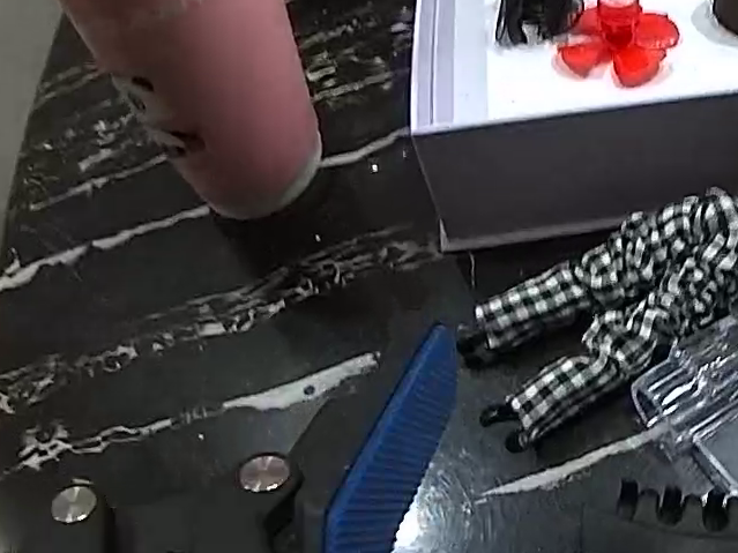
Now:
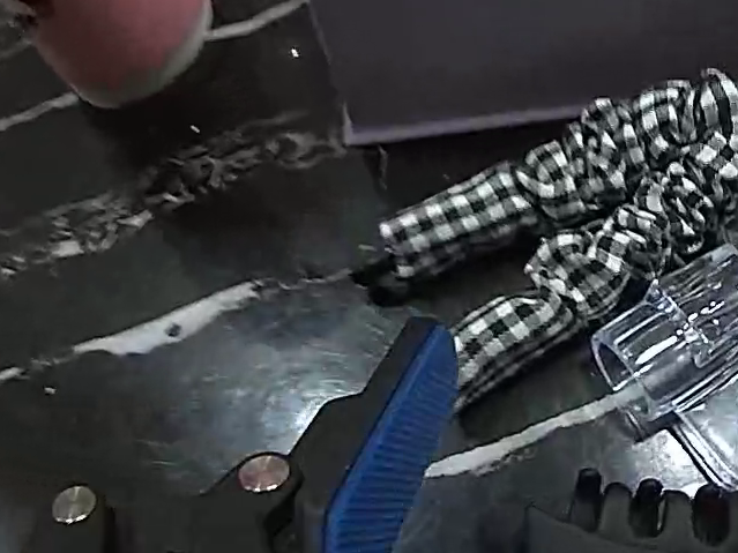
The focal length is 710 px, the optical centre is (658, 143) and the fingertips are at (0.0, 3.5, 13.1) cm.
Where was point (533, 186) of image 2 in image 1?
[586, 279]
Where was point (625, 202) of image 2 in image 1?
[653, 288]
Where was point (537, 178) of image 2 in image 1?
[589, 273]
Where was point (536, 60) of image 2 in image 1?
[588, 184]
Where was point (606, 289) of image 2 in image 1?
[640, 351]
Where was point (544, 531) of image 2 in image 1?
[594, 522]
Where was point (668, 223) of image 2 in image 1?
[684, 302]
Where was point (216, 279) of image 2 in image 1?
[341, 352]
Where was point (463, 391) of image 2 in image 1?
[536, 425]
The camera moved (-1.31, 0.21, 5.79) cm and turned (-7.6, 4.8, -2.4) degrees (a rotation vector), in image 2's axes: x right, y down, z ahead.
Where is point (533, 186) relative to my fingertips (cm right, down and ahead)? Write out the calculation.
In image 1: (586, 279)
Lens distortion: small
With the camera's turn undone = (586, 279) rotated by (7.6, -4.8, 2.4) degrees = (523, 180)
Disparity in x = 523 - 533 = -10 px
Pixels from centre = 523 - 658 = -135 px
Depth = (focal length * move right - pixels from centre * move ahead) / disparity = (710 * (-1.31) - (-135) * 5.79) / (-10) = (-930.1 - (-781.65)) / (-10) = -148.45 / (-10) = 14.8 cm
Right of the camera = (x - centre x) * depth / focal length = (533 - 658) * 14.8 / 710 = -2.6 cm
Down from the camera = (y - centre y) * depth / focal length = (186 - 143) * 14.8 / 710 = 0.9 cm
Offset = (right, down, depth) - fingertips = (-2.6, 0.9, 14.8) - (0.0, 3.5, 13.1) = (-2.6, -2.6, 1.7) cm
Is that point where the fingertips would close? no
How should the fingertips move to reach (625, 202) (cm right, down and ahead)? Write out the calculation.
In image 1: (653, 288)
Lens distortion: small
With the camera's turn undone = (653, 288) rotated by (7.6, -4.8, 2.4) degrees = (590, 191)
Disparity in x = 590 - 625 = -35 px
Pixels from centre = 590 - 658 = -68 px
Depth = (focal length * move right - pixels from centre * move ahead) / disparity = (710 * (-1.31) - (-68) * 5.79) / (-35) = (-930.1 - (-393.72)) / (-35) = -536.38 / (-35) = 15.3 cm
Right of the camera = (x - centre x) * depth / focal length = (625 - 658) * 15.3 / 710 = -0.7 cm
Down from the camera = (y - centre y) * depth / focal length = (202 - 143) * 15.3 / 710 = 1.3 cm
Offset = (right, down, depth) - fingertips = (-0.7, 1.3, 15.3) - (0.0, 3.5, 13.1) = (-0.7, -2.2, 2.2) cm
Is that point where the fingertips would close? no
